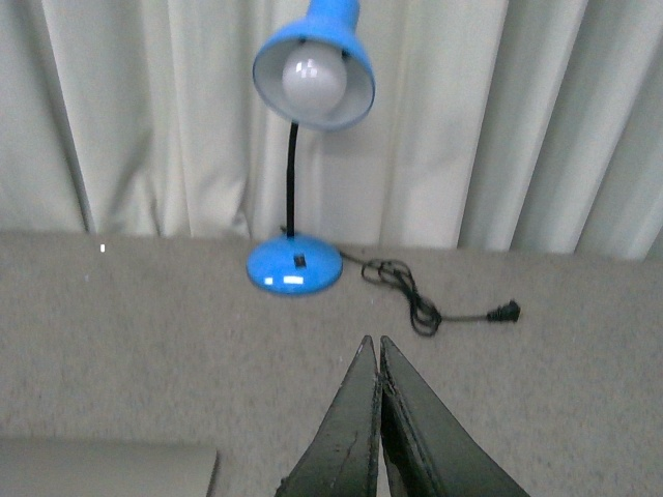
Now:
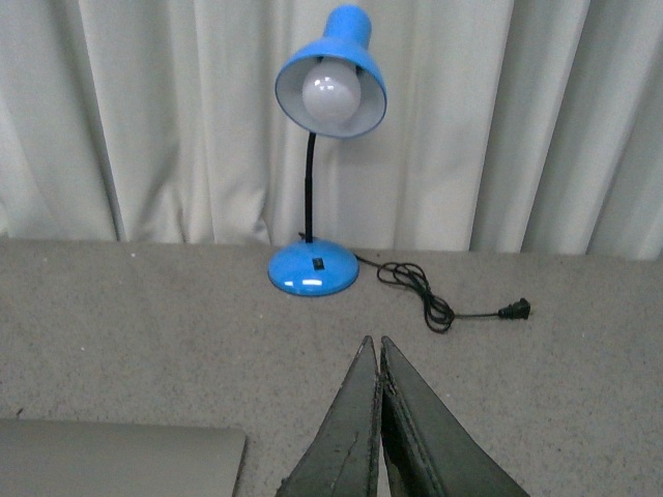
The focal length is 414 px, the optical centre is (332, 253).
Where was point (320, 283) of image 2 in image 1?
[301, 281]
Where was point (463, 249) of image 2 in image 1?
[451, 246]
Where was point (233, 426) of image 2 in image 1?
[204, 439]
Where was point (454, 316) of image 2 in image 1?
[441, 318]
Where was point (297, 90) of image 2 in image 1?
[277, 74]
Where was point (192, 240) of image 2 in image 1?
[166, 233]
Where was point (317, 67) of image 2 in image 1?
[299, 50]
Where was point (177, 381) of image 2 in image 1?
[145, 389]
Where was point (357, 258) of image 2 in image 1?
[341, 254]
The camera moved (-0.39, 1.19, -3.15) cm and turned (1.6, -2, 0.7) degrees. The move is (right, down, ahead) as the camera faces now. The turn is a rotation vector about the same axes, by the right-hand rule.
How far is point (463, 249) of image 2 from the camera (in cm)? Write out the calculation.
Match in image 1: (451, 246)
Lens distortion: small
Corrected for the turn = (451, 246) rotated by (-1.6, 2, -0.7) degrees = (467, 256)
Shift in y = 256 - 249 = 7 px, too small to triangulate
Depth by eye: about 69.8 cm
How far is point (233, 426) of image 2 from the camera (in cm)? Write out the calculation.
Match in image 1: (204, 439)
Lens distortion: small
Corrected for the turn = (204, 439) rotated by (-1.6, 2, -0.7) degrees = (220, 453)
Shift in y = 453 - 426 = 27 px
Pixels from centre = 453 - 253 = 200 px
Depth = (focal length * move down - pixels from centre * move ahead) / shift = (414 * 1.19 - 200 * (-3.15)) / 27 = (492.66 - (-630)) / 27 = 1122.66 / 27 = 41.6 cm
